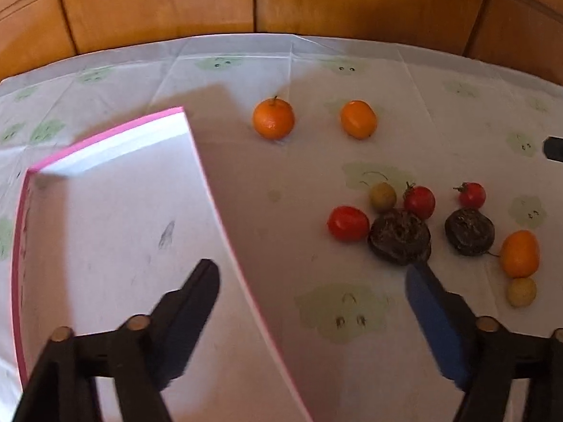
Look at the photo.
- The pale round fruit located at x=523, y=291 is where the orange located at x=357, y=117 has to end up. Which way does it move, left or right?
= right
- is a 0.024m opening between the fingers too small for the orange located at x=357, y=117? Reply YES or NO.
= YES
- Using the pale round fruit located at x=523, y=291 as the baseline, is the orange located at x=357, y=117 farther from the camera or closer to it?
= farther
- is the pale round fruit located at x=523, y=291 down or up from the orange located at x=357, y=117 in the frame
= down
